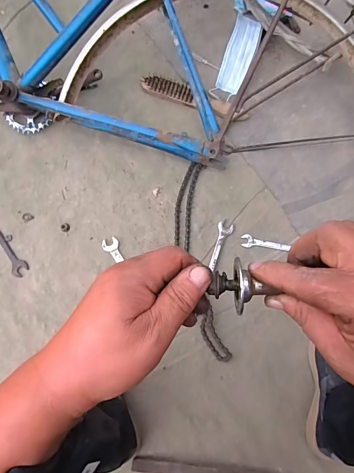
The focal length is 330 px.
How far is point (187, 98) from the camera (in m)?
0.75
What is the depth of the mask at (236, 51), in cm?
77.4
